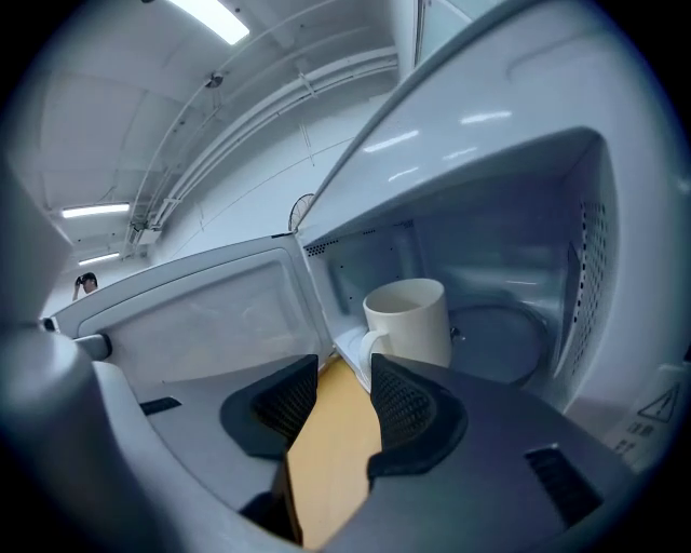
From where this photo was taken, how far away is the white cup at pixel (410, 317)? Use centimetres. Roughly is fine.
It's roughly 12 centimetres from the lens.
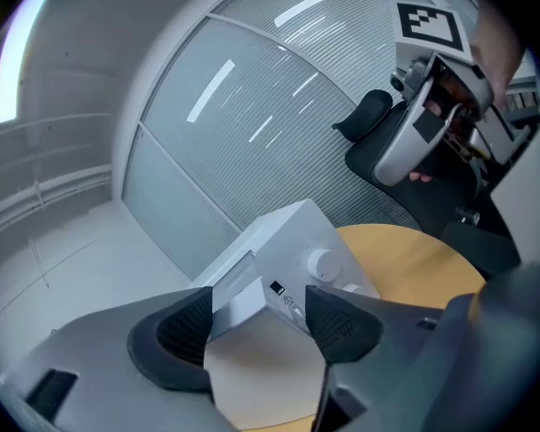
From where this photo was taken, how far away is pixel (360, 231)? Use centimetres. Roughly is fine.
It's roughly 42 centimetres from the lens.
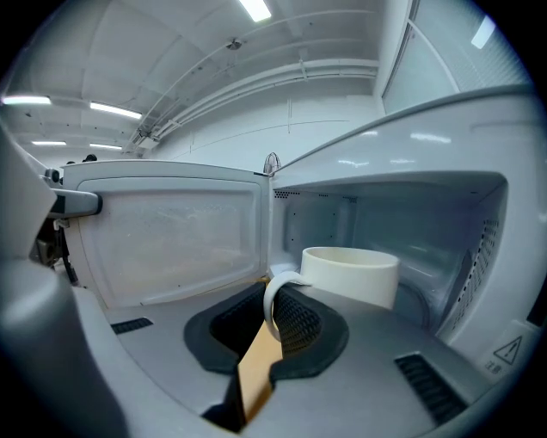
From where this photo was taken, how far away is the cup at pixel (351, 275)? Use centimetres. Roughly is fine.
It's roughly 8 centimetres from the lens.
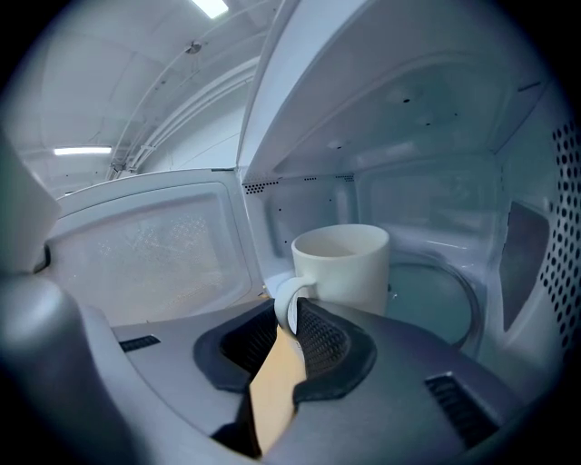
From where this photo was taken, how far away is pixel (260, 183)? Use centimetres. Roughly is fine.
It's roughly 23 centimetres from the lens.
